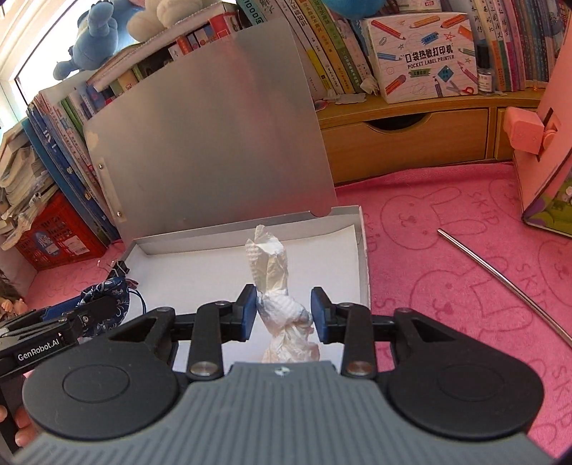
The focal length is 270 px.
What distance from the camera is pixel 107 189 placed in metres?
0.315

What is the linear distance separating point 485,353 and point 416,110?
257 millimetres

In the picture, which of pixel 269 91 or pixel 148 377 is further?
pixel 269 91

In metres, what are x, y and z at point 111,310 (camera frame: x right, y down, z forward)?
(-0.143, 0.069, 0.180)

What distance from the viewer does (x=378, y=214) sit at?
0.263m

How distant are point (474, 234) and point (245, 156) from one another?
9.49 inches

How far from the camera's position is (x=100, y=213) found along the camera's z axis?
36.1 cm

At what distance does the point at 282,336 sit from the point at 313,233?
157mm

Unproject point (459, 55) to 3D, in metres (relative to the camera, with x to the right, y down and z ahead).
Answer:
(0.182, -0.178, 0.186)

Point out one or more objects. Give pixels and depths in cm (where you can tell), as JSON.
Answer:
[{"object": "pink house-shaped box", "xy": [547, 142]}, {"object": "metal rod", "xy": [501, 275], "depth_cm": 16.2}, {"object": "crumpled white tissue", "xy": [275, 286], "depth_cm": 12.3}]

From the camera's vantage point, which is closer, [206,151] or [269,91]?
[269,91]

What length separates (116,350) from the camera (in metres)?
0.056

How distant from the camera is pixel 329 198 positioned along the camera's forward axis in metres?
0.262

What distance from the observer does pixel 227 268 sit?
270mm

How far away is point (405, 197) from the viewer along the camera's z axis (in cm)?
26.5

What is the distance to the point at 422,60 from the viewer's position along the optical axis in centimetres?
20.3

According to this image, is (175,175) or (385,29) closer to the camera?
(385,29)

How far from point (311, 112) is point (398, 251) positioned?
0.490 ft
